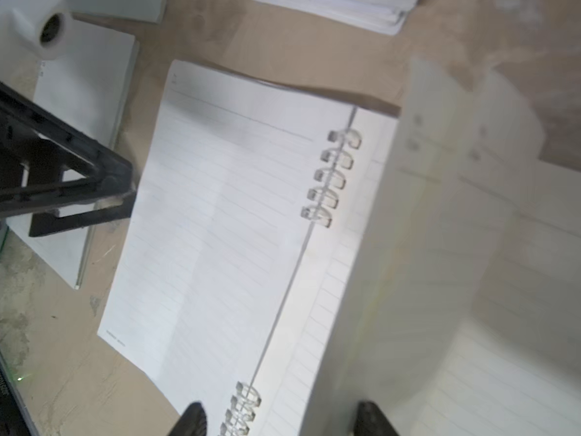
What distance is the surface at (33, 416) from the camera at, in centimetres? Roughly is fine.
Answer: 34
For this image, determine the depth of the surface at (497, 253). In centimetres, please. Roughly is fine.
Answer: 14
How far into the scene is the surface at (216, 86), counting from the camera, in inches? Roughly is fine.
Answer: 9
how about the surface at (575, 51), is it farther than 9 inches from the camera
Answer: no
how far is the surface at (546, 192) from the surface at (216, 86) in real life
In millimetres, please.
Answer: 189
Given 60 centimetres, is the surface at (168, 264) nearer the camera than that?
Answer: yes
